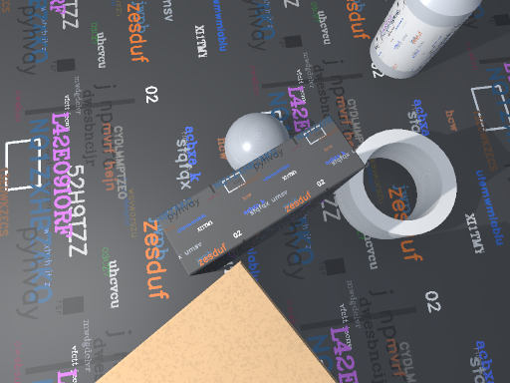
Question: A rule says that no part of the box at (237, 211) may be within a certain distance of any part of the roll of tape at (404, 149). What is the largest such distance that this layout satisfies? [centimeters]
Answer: 3.5 cm.

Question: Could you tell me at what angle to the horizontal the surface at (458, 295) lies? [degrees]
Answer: 0°.

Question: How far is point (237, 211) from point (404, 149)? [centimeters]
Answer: 23.4 cm.

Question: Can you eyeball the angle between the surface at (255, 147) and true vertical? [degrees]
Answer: 68°.

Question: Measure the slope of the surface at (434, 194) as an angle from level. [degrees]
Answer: 90°.

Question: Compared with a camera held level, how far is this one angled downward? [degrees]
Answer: 78°.

